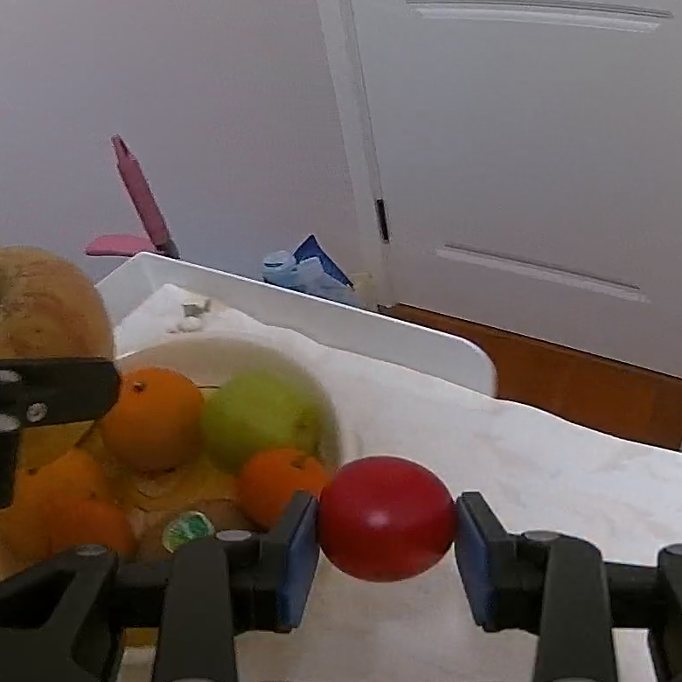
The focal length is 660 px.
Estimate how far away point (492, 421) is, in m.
0.33
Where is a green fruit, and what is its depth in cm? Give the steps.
Pixel: (254, 413)
Opposite edges: (203, 431), (316, 404)
Span in pixels = √((316 - 203)² + (431 - 404)²) = 116 px
Actual span ≈ 5.5 cm
Depth = focal length × actual span / span in pixels = 660 × 5.5 / 116 = 31.3 cm
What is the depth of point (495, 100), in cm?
115.6
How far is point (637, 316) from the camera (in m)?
1.29
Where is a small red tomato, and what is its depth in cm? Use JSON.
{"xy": [386, 524], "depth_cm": 12.9}
